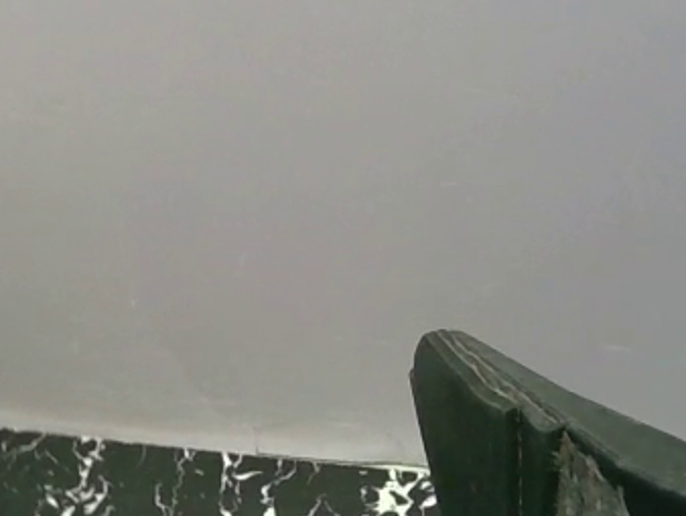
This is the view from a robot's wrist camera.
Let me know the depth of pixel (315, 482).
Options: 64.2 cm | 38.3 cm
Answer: 64.2 cm
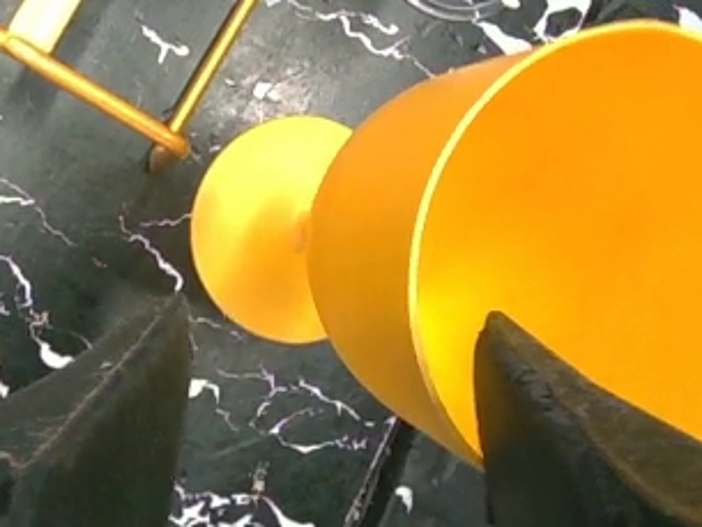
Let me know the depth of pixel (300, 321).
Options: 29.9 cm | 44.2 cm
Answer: 29.9 cm
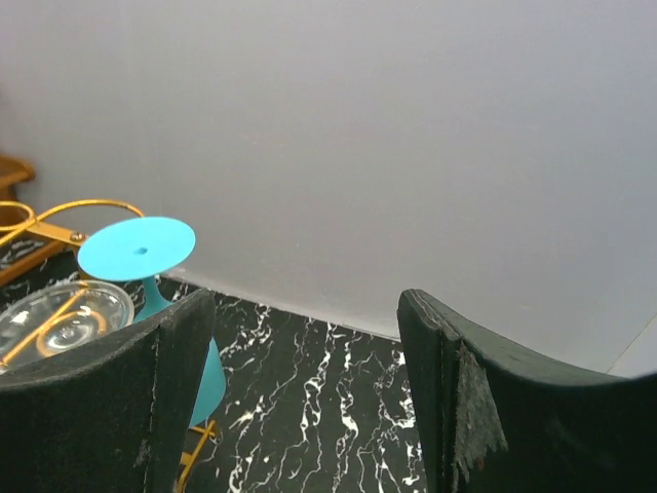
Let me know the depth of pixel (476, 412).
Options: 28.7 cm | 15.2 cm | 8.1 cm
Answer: 8.1 cm
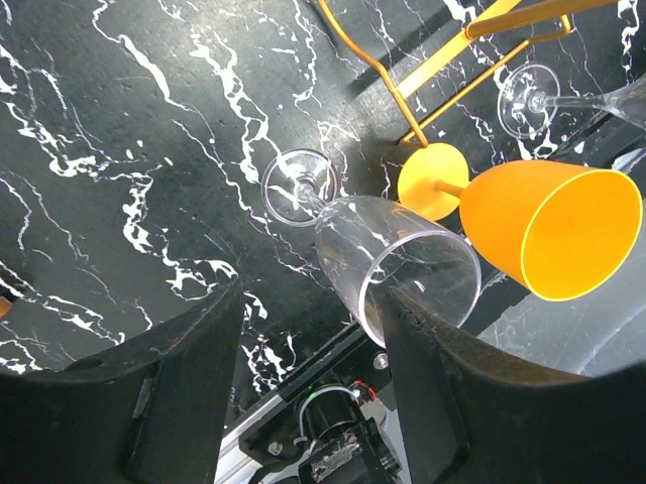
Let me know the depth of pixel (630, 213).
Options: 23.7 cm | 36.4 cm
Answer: 23.7 cm
